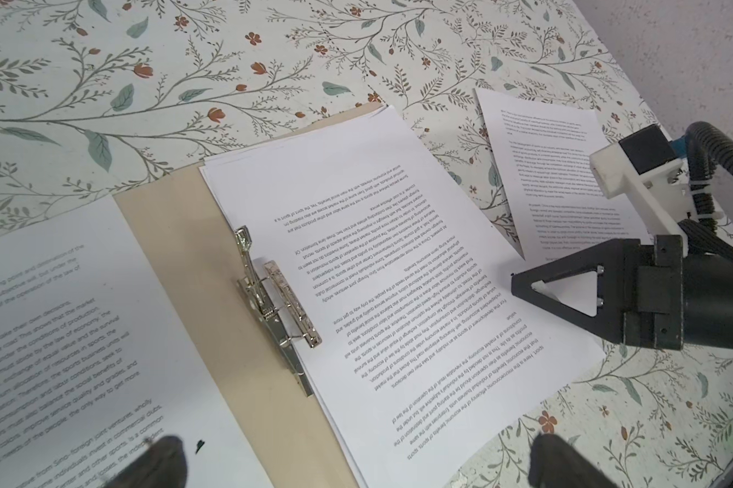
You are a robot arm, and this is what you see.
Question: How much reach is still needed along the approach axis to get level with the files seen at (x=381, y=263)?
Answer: 0.231 metres

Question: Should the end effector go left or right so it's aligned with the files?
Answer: Right

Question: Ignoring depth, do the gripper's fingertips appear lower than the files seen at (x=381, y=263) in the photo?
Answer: Yes

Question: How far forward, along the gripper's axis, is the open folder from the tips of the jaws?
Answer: 0.206 metres

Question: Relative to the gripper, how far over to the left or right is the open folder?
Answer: 0.155 metres left

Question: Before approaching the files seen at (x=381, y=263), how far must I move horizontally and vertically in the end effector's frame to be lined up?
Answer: 0.019 metres right and 0.074 metres down

